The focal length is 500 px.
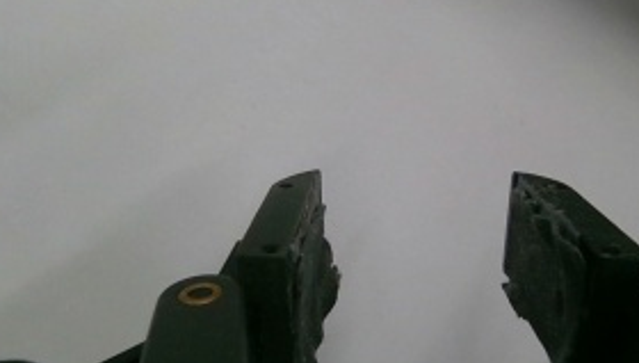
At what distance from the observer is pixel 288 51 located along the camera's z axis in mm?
188

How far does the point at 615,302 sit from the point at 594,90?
0.601 feet

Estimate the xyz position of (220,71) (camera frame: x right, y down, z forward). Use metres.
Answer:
(-0.033, -0.037, 0.176)

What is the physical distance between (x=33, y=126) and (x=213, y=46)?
6.2cm

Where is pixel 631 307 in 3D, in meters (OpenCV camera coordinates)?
(0.047, 0.019, 0.070)

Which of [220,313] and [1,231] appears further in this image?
[1,231]

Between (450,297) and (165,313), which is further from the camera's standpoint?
(450,297)

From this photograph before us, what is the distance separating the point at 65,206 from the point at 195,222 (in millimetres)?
34

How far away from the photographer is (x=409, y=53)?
203 millimetres

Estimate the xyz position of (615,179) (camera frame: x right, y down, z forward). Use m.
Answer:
(0.125, -0.001, 0.197)

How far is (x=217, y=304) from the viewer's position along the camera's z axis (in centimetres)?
6.8

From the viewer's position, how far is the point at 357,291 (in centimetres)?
14.9

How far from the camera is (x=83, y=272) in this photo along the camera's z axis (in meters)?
0.14

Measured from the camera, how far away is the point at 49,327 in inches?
5.00

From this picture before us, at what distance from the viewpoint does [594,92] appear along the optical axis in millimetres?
221

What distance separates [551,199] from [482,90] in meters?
0.12

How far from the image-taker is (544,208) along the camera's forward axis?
0.09 m

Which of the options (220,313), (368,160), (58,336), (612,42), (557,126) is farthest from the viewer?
(612,42)

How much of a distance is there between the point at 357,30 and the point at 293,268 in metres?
0.15

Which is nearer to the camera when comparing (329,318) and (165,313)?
(165,313)

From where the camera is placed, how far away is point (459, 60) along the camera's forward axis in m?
0.21

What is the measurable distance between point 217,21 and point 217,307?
0.14 meters

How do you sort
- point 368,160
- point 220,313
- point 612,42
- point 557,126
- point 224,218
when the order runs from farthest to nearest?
1. point 612,42
2. point 557,126
3. point 368,160
4. point 224,218
5. point 220,313
